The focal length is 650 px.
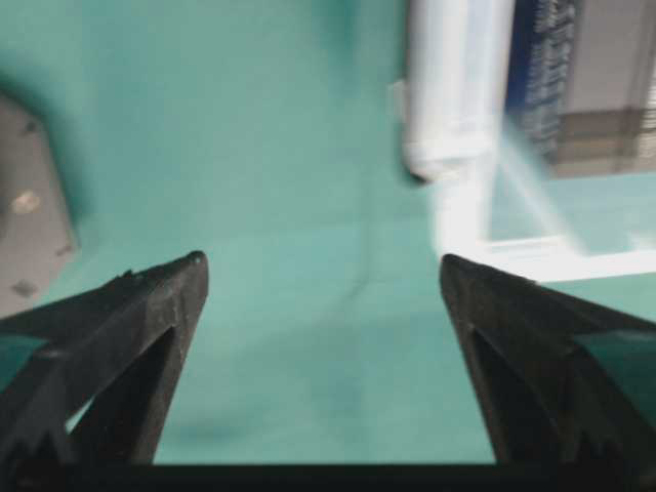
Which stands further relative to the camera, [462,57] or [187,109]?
[187,109]

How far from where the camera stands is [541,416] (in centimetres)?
12.7

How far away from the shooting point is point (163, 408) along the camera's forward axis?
13.8cm

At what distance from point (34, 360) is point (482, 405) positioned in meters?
0.09

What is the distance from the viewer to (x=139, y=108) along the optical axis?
1.241 feet

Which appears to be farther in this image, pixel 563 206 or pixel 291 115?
pixel 291 115

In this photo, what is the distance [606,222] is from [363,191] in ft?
0.54

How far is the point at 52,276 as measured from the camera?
418 millimetres

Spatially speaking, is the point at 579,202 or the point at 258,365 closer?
the point at 579,202

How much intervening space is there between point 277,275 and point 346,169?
9.0 centimetres

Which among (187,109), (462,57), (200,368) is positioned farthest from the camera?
(200,368)

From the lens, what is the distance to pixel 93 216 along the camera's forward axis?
41.3 centimetres

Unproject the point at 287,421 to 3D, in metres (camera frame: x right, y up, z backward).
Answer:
(-0.024, -0.144, -0.519)

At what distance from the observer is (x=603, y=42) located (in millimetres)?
267

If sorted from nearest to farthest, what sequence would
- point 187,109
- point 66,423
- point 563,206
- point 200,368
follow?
1. point 66,423
2. point 563,206
3. point 187,109
4. point 200,368

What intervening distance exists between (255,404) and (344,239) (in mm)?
161

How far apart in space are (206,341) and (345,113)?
196 millimetres

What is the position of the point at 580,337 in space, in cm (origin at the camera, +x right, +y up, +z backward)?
(4.0, -1.5, -9.9)

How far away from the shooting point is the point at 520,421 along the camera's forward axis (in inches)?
4.98

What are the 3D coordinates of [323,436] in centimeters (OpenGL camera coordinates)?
(0.5, -15.8, -52.9)

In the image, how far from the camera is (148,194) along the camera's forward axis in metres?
0.41

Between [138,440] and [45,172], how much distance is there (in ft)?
0.96

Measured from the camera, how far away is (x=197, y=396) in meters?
0.50
